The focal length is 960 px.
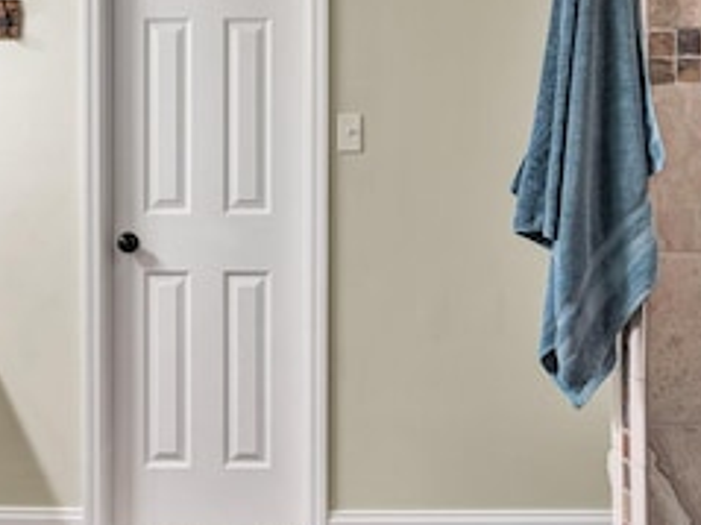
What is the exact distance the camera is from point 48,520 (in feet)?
9.40

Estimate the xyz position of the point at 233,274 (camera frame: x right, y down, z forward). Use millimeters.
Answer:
(-367, 32, 2949)

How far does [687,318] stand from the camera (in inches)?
67.4

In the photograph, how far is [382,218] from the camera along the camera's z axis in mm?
2902

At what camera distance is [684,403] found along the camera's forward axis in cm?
171

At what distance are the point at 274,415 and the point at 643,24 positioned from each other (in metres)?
1.74

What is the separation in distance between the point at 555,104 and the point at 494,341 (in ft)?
4.28

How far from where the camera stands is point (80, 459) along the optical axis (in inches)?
113

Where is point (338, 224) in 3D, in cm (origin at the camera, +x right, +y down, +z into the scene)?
(-4, -12, 289)

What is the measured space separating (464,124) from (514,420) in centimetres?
90

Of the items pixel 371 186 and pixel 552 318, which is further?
pixel 371 186

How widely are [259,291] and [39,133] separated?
82 cm

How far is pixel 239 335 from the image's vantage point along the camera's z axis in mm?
2971

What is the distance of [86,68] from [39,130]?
0.78 feet

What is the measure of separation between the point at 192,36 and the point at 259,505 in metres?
1.45

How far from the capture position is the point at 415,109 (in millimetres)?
2886

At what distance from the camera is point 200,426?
2.98 m

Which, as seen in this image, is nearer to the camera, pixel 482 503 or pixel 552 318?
pixel 552 318

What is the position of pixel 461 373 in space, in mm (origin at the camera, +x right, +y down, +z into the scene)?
(321, 325, 2963)

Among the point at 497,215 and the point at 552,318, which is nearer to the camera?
the point at 552,318

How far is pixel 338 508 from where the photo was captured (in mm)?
2940
